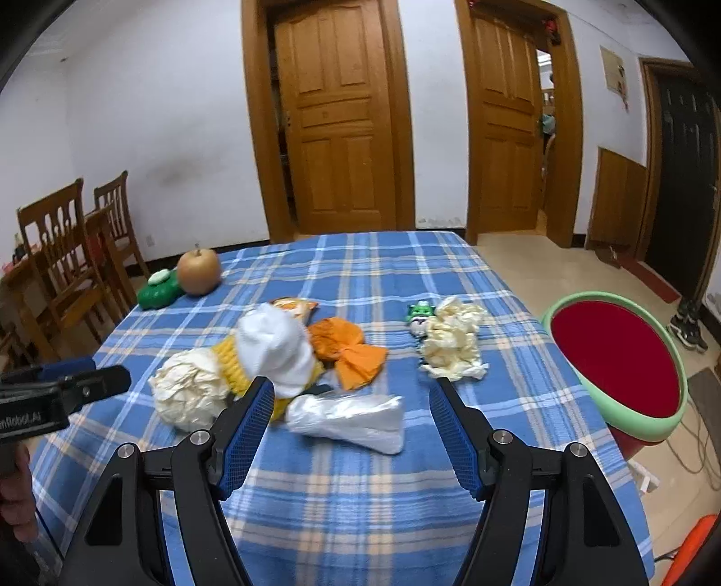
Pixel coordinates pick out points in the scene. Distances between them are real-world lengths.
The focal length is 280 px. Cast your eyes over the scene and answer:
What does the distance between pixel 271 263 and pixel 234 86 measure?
5.355 ft

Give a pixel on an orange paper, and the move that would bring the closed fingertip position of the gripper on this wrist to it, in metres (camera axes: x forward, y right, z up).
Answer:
(347, 351), offset (0.083, -0.007, 0.003)

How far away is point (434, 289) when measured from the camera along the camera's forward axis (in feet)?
1.022

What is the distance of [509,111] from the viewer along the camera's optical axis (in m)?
1.440

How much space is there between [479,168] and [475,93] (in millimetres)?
509

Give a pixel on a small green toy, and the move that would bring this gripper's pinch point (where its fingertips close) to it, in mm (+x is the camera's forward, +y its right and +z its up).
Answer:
(419,315), offset (121, 58, 29)

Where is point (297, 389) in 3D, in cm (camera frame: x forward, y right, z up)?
(17.0, -3.6, -5.2)

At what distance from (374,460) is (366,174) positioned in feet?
6.273

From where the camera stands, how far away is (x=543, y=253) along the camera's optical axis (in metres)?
1.627

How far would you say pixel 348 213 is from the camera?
6.474ft

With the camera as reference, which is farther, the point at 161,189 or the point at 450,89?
the point at 161,189

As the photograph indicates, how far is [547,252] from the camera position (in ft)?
5.392

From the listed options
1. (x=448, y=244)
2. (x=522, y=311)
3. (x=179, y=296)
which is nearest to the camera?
(x=522, y=311)

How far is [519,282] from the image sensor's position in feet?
4.395

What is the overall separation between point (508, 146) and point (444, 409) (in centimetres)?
226.2

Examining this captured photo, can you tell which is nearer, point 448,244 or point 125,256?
point 448,244

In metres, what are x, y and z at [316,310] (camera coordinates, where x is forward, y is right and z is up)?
(0.293, -0.040, -0.003)

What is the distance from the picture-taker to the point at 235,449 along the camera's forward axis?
7.2 cm

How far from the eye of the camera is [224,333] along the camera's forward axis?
271 millimetres

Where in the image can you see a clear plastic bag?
(351,419)
